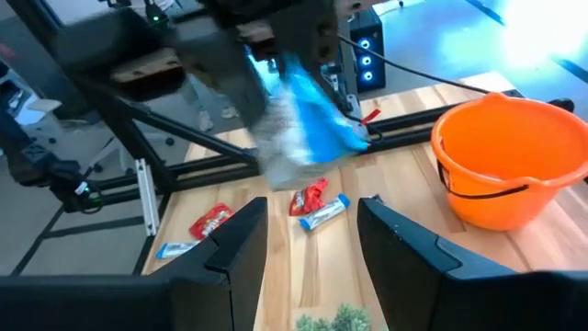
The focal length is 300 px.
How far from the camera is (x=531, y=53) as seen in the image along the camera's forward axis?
6.910 ft

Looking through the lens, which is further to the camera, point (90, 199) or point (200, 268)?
point (90, 199)

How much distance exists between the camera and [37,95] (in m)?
2.78

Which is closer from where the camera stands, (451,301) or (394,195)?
(451,301)

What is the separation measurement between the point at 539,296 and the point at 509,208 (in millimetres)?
388

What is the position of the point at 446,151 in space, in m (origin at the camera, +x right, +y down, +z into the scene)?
(0.226, -0.018, 0.438)

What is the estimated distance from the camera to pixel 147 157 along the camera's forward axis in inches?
23.52

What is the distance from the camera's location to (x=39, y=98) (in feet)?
9.28

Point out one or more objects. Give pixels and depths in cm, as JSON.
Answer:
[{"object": "orange pumpkin bucket", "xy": [501, 161], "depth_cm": 45.2}]

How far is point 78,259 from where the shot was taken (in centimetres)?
175.8

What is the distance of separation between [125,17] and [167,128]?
0.44 m

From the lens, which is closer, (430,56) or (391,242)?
(391,242)

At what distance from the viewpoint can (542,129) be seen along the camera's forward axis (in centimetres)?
38.9

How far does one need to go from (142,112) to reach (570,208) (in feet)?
2.24

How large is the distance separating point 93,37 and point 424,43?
9.753 ft

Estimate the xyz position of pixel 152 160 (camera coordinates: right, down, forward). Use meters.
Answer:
(-0.285, -0.006, 0.604)

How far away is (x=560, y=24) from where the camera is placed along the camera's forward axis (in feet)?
7.49

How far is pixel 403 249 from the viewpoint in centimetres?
7.2
